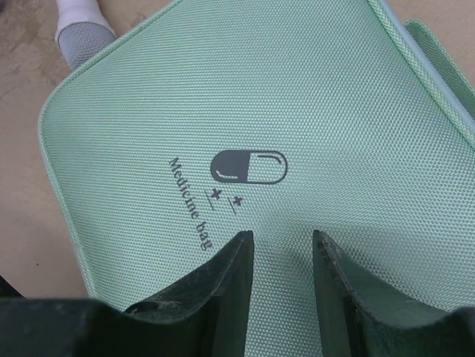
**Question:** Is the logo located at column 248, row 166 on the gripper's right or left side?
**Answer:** left

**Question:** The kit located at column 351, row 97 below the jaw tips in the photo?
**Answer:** no

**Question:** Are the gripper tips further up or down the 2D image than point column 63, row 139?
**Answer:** down

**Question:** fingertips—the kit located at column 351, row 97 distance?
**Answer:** 7.3 centimetres

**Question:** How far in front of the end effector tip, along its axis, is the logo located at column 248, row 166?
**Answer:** 4.3 centimetres

